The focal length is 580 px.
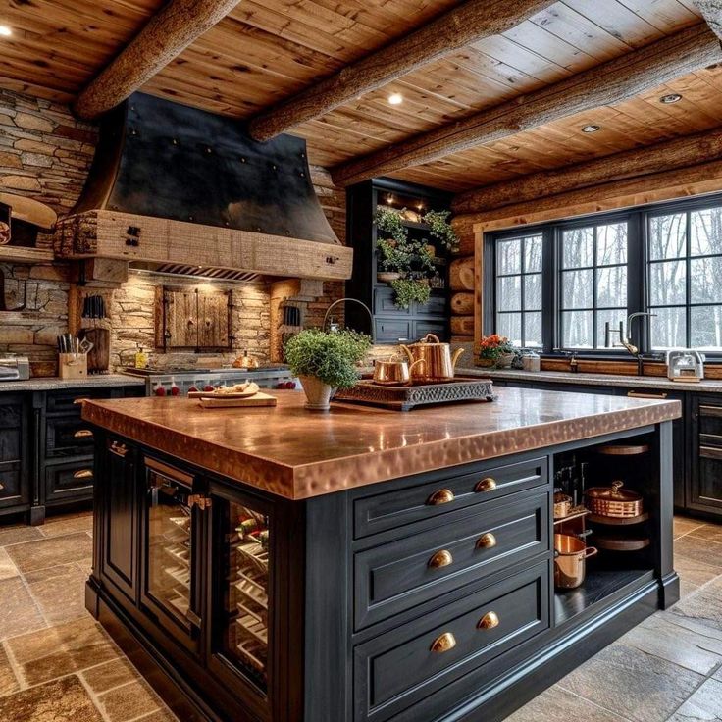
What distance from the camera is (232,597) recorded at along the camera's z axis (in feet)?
5.70

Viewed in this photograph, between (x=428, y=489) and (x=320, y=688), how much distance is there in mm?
578

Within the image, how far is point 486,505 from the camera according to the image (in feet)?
6.05

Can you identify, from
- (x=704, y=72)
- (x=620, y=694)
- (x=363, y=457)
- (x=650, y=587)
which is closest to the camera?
(x=363, y=457)

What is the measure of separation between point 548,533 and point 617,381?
2.78 meters

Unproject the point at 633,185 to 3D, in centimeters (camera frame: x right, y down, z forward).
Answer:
(240, -154, 507)

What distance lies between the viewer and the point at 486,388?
8.56 feet

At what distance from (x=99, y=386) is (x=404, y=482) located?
3098 millimetres

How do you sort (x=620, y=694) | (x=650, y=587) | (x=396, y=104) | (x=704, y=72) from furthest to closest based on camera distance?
(x=396, y=104) → (x=704, y=72) → (x=650, y=587) → (x=620, y=694)

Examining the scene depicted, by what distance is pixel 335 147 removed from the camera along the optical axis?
17.4 feet

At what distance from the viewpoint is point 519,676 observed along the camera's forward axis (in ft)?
6.30

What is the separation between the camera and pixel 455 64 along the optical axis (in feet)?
12.0

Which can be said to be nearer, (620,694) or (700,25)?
(620,694)

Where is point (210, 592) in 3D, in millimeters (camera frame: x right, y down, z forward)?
(-449, 689, 1717)

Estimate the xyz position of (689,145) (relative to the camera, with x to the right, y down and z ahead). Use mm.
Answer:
(2666, -1749, 4676)

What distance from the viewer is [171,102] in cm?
441

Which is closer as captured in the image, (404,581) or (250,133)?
(404,581)

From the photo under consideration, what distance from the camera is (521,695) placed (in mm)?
1925

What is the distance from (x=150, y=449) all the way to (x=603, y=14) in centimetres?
314

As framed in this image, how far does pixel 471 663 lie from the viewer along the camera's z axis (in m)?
1.79

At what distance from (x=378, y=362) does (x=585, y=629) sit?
4.40 feet

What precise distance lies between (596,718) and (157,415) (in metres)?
1.80

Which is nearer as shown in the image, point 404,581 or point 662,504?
point 404,581
